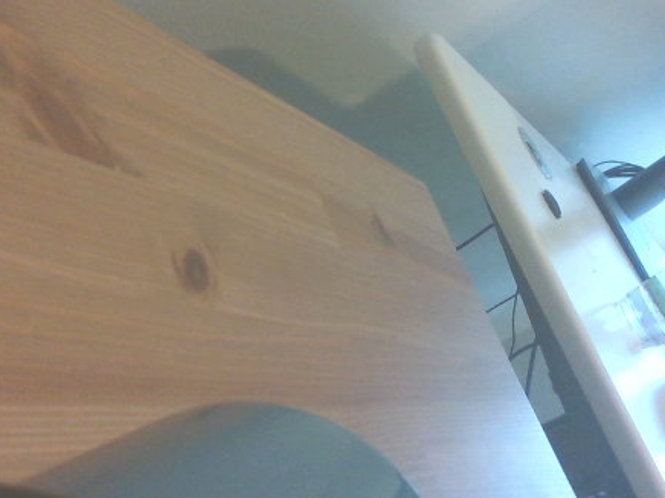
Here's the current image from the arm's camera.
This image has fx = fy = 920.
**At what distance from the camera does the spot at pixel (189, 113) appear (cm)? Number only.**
35.9

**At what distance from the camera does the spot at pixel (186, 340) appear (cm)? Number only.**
27.6

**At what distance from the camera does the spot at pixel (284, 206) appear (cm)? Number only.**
39.0

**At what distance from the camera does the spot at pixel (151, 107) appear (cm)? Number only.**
33.6

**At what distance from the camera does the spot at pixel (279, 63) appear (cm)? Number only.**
90.0

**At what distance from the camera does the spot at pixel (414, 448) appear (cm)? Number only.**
37.5

